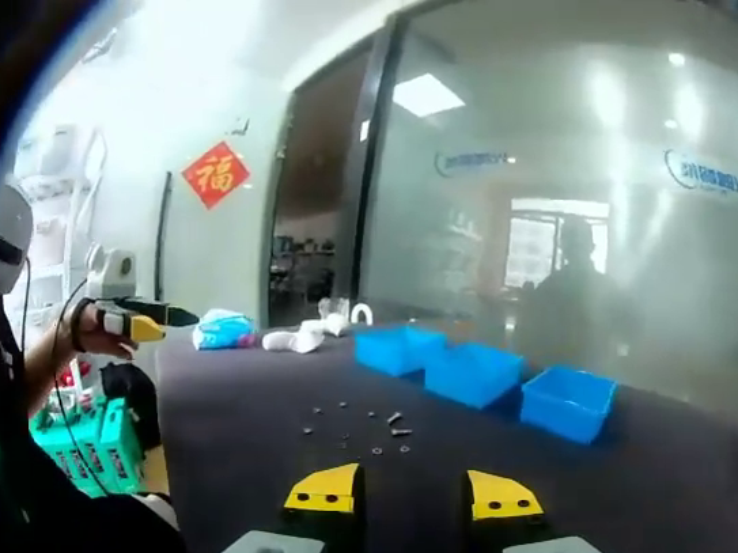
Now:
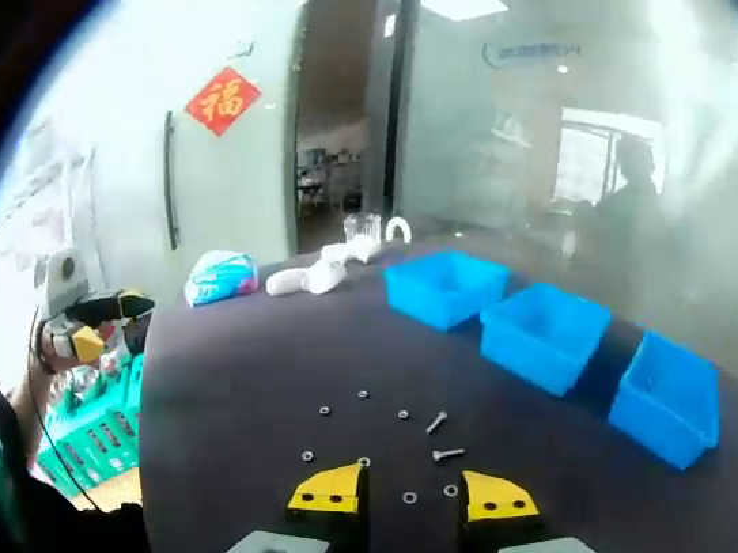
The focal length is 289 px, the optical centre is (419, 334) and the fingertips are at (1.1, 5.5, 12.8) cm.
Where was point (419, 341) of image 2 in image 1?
[378, 384]
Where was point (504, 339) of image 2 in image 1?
[440, 373]
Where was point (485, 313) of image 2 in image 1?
[427, 360]
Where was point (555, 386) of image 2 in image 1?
[478, 402]
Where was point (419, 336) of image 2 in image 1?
[378, 380]
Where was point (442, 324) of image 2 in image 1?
[395, 372]
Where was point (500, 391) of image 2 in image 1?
[441, 411]
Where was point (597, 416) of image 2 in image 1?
[512, 418]
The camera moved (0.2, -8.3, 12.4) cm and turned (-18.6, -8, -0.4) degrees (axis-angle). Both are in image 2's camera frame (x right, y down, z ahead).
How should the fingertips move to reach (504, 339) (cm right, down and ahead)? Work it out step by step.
In image 1: (440, 373)
Lens distortion: small
Without the rotation = (440, 373) rotated by (18.6, 8, 0.4) degrees = (482, 278)
Shift in y = 278 − 339 = -61 px
Pixels from centre = 278 − 334 = -56 px
Depth = (focal length × move down − pixels from centre × move ahead) ÷ shift = (289 × (-8.3) − (-56) × 12.4) ÷ (-61) = (-2398.7 − (-694.4)) ÷ (-61) = -1704.3 ÷ (-61) = 27.9 cm
Right of the camera ≈ 8.5 cm
Down from the camera ≈ 0.4 cm
Offset = (right, down, depth) − fingertips = (8.5, 0.4, 27.9) − (1.1, 5.5, 12.8) = (7.4, -5.1, 15.1) cm
Between the fingers? no
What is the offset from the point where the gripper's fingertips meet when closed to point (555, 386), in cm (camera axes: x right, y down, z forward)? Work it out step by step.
In image 1: (478, 402)
Lens distortion: small
Without the rotation = (478, 402) rotated by (18.6, 8, 0.4) degrees = (520, 308)
Shift in y = 308 − 386 = -78 px
Pixels from centre = 308 − 334 = -26 px
Depth = (focal length × move down − pixels from centre × move ahead) ÷ shift = (289 × (-8.3) − (-26) × 12.4) ÷ (-78) = (-2398.7 − (-322.4)) ÷ (-78) = -2076.3 ÷ (-78) = 26.6 cm
Right of the camera ≈ 13.7 cm
Down from the camera ≈ 5.3 cm
Offset = (right, down, depth) − fingertips = (13.7, 5.3, 26.6) − (1.1, 5.5, 12.8) = (12.6, -0.2, 13.8) cm
Between the fingers? no
